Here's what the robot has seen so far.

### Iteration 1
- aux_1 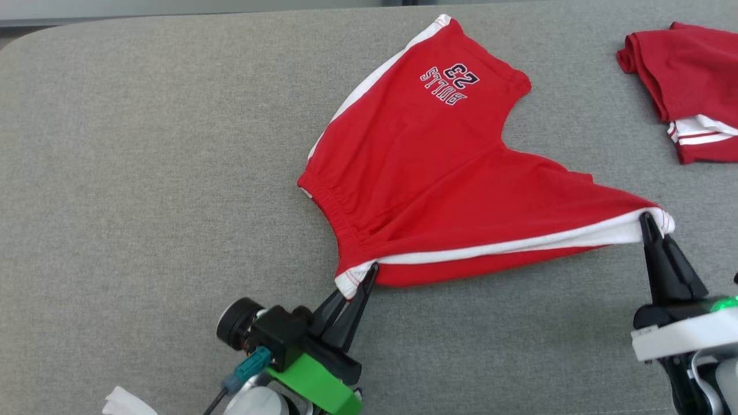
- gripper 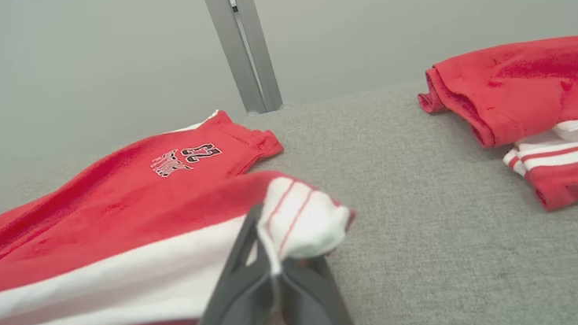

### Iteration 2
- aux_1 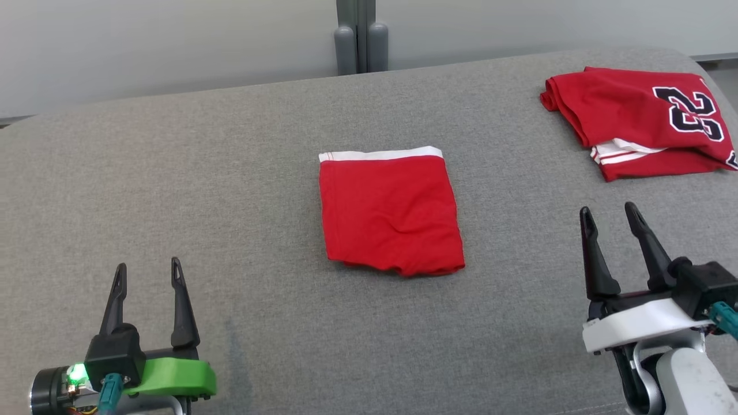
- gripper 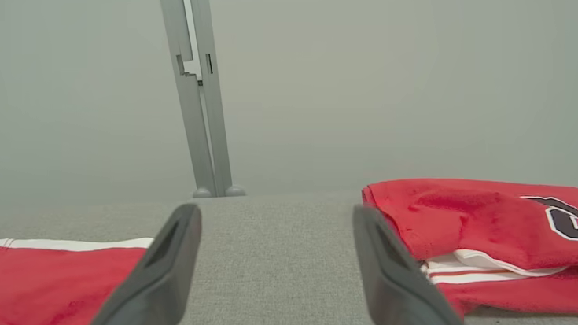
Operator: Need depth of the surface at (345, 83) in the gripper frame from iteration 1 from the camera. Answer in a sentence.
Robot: I'd say 714 mm.
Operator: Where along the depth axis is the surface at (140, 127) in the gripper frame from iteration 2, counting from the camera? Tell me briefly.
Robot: Around 743 mm.
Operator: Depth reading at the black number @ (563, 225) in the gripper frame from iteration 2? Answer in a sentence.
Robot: That's 314 mm.
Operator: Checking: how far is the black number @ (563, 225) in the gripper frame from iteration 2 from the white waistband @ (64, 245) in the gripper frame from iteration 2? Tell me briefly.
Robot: ~408 mm
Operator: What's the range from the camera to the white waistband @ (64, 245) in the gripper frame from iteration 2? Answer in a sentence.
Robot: It's 319 mm away.
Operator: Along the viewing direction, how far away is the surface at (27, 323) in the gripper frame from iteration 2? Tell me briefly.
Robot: About 240 mm from the camera.
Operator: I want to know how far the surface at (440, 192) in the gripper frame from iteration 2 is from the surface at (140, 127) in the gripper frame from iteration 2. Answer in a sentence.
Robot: That's roughly 570 mm.
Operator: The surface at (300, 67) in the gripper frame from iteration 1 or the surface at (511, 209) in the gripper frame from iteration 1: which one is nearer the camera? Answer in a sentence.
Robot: The surface at (511, 209) in the gripper frame from iteration 1 is in front.
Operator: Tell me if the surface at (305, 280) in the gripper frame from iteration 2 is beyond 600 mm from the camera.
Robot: no
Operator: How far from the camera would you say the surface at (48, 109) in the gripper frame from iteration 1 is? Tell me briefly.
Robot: 800 mm or so.
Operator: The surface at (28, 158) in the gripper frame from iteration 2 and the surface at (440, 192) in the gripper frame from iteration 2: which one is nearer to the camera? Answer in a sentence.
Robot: The surface at (440, 192) in the gripper frame from iteration 2 is in front.
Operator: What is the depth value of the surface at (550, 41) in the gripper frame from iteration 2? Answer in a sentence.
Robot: I'd estimate 679 mm.
